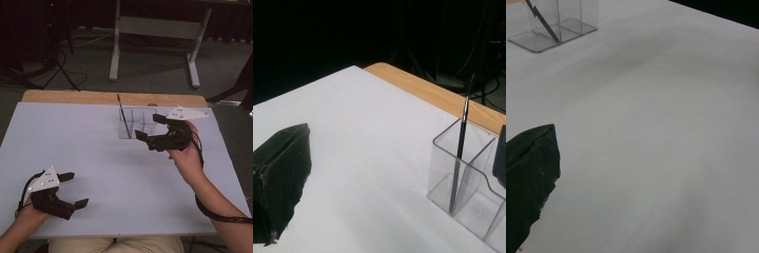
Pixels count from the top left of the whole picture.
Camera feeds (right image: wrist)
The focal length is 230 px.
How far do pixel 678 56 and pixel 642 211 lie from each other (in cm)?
25.5

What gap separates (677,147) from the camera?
0.21 m

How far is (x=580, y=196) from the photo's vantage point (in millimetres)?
162

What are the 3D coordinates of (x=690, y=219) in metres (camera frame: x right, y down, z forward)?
(0.041, 0.065, 0.157)

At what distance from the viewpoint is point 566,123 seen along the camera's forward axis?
0.698ft

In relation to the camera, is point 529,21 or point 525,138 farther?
point 529,21

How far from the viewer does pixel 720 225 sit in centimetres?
15.7

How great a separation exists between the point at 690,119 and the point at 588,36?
0.22 meters

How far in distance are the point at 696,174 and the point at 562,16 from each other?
0.863 feet

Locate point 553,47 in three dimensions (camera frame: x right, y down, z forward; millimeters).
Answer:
(-105, -106, 315)

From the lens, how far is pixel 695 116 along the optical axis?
242 mm

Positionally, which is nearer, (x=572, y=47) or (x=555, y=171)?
(x=555, y=171)

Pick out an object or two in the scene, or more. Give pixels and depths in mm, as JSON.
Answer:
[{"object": "box", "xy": [547, 26], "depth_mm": 295}]

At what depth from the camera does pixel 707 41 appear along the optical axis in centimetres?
40.2

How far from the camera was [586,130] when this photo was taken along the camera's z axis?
210 millimetres

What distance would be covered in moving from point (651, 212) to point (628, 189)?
2.4 centimetres

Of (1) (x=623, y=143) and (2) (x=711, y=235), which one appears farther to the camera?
(1) (x=623, y=143)

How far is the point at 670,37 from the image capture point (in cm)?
39.4
